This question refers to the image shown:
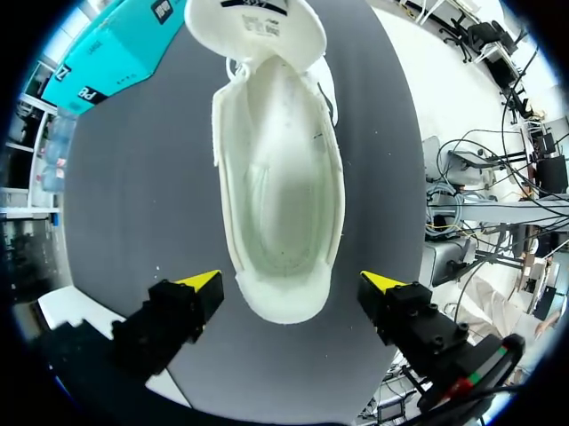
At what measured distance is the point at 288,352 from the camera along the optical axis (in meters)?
0.192

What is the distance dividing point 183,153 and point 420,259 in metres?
0.329

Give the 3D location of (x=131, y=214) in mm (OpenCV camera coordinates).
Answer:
(-215, 10, 183)

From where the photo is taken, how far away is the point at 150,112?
184 millimetres

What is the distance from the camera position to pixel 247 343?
0.622 ft

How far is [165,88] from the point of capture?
0.609 feet

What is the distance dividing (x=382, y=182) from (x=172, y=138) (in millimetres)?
261

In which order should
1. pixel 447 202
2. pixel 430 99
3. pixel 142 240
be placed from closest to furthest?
pixel 142 240
pixel 447 202
pixel 430 99

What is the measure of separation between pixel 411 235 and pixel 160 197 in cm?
31.4

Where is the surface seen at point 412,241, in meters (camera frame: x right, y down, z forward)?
(0.156, 0.045, 0.201)

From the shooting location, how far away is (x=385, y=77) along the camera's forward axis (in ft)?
0.658

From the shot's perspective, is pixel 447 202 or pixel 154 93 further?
pixel 447 202

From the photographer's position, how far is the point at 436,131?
1013mm

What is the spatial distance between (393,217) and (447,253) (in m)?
0.818

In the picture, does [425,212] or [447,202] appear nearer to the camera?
[425,212]

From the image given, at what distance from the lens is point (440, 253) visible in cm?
65.3

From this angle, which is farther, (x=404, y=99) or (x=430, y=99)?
(x=430, y=99)

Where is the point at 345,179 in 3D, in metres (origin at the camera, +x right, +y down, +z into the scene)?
(0.059, -0.029, 0.196)

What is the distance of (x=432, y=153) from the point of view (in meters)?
0.685

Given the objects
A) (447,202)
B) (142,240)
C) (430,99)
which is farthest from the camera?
(430,99)

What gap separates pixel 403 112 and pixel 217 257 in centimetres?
30.2

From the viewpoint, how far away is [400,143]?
0.660ft

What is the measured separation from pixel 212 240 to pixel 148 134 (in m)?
0.174
